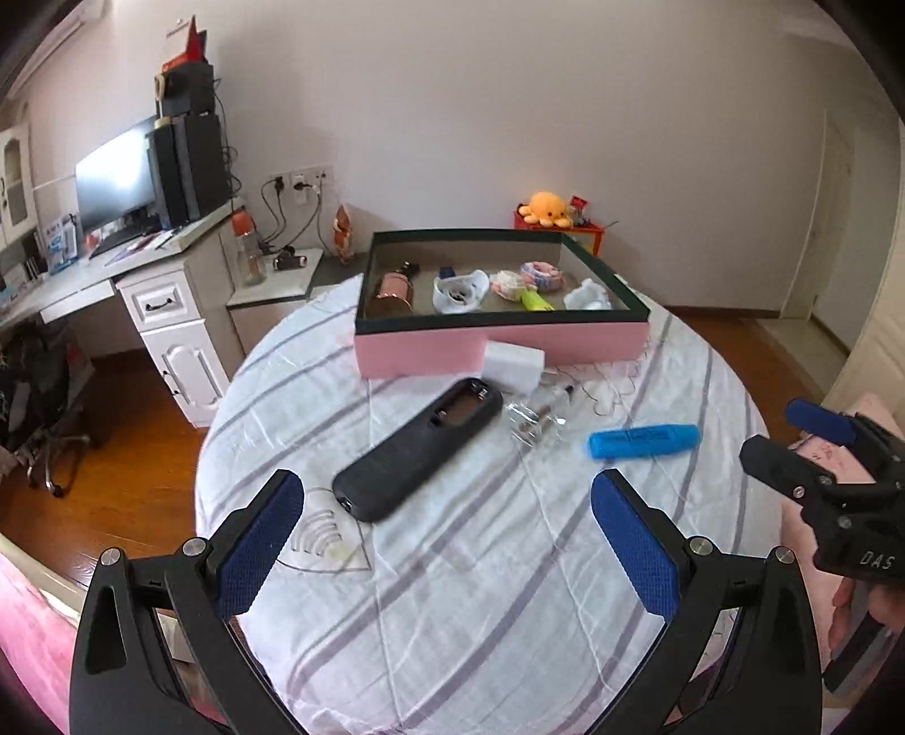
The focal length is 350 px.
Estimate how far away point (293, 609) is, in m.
0.150
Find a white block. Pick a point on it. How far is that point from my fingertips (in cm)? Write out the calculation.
Where the fingertips would meet: at (442, 462), depth ≈ 13.1 cm
White block: at (512, 365), depth ≈ 27.4 cm
Ahead = object depth − fingertip depth = 27.4 − 13.1 = 14.3 cm
Right of the fingertips ≈ 5.5 cm
Down from the fingertips ≈ -4.0 cm
Straight-line distance = √(ahead² + right² + down²) = √(14.3² + 5.5² + (-4.0)²) = 15.8 cm
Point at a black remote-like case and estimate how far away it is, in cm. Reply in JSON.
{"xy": [419, 453], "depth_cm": 23.1}
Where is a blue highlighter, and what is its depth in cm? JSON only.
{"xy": [642, 441], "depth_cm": 23.2}
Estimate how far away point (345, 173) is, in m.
1.125
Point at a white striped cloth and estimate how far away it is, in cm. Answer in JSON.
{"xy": [453, 622], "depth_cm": 15.0}
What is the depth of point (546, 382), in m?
0.299
